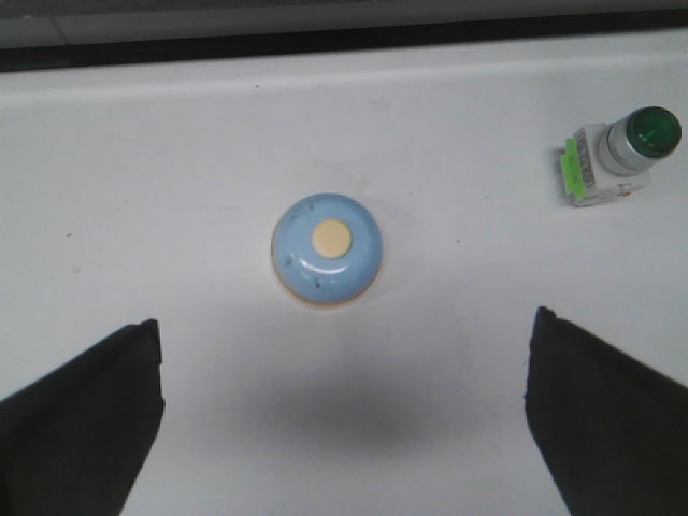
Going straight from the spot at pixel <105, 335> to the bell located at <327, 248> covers 13.0 centimetres.
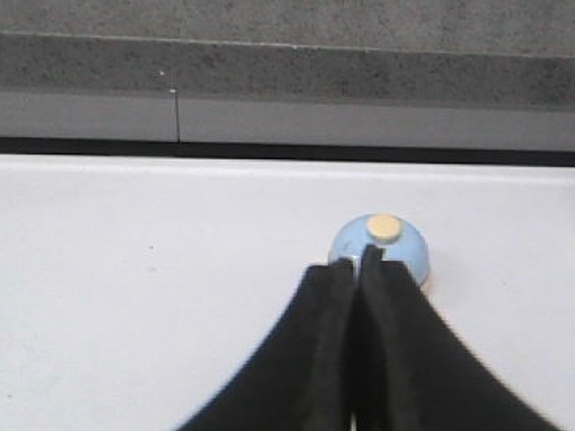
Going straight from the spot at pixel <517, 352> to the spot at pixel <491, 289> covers 4.9 centimetres.
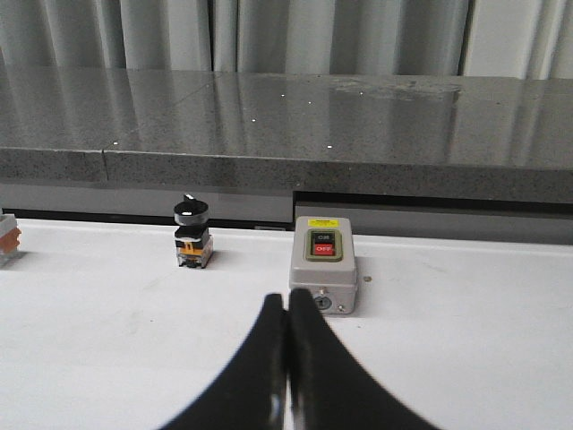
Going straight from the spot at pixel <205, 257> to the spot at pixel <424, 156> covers 27.0 centimetres.
